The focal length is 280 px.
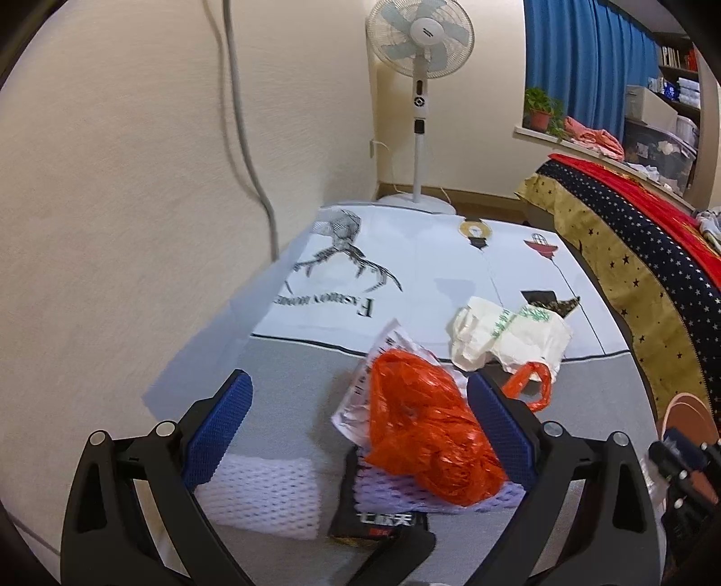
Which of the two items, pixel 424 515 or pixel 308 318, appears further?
pixel 308 318

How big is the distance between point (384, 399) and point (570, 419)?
20.2cm

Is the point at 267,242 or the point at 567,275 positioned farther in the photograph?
the point at 567,275

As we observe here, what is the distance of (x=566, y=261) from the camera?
39.0cm

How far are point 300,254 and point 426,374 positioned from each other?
12.47 inches

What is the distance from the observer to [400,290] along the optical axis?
1.145ft

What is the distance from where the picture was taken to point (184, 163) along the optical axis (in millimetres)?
160

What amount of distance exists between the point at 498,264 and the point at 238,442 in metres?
0.406

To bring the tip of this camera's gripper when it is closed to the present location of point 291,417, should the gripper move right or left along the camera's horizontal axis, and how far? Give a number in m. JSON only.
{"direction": "left", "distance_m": 0.059}

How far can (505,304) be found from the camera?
323mm

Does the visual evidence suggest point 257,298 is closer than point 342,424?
No

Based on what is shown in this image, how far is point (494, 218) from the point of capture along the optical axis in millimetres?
1329

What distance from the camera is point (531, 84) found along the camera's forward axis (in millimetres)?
1313

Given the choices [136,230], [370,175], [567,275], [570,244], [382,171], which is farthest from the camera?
[382,171]

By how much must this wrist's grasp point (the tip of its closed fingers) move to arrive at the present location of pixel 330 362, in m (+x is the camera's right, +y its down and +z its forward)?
(-0.030, 0.031, 0.131)

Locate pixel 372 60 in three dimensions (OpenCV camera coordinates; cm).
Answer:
(4.7, -102.3, 89.8)

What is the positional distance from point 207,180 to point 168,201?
1.94 inches

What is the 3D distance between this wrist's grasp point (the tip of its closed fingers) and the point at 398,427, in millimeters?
46

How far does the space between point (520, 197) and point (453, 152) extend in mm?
469

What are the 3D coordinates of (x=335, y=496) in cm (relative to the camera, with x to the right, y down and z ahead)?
(-1.9, 14.9, 16.4)

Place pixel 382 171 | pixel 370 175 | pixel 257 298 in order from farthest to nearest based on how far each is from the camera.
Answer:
pixel 382 171 > pixel 370 175 > pixel 257 298

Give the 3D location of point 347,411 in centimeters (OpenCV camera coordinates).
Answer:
(-1.0, 7.9, 17.6)

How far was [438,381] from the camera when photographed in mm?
152

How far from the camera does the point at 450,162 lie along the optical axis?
1.329 m

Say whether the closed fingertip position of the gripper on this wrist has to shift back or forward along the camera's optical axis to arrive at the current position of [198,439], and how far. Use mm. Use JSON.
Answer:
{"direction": "back", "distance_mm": 67}

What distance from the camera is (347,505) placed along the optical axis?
157mm

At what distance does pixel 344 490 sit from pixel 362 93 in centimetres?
105.3
